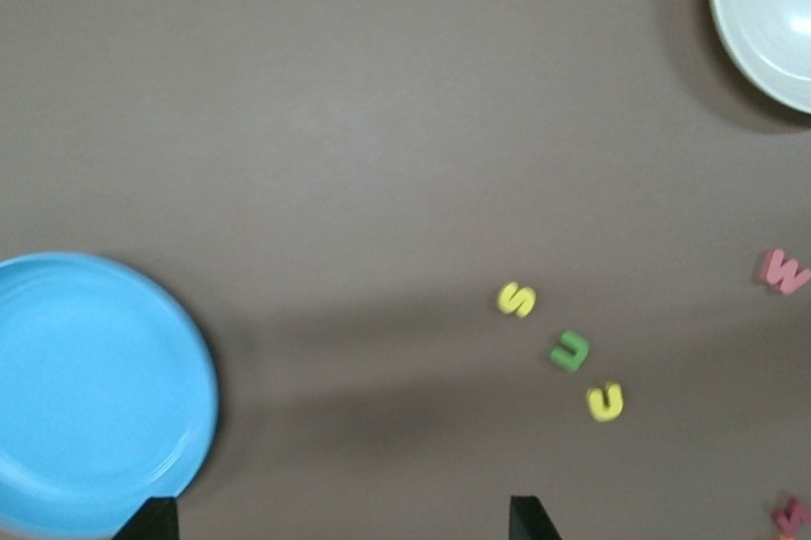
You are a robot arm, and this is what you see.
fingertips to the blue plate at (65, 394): 31.1 cm
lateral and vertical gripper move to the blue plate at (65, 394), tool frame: 21.2 cm left, then 2.7 cm down
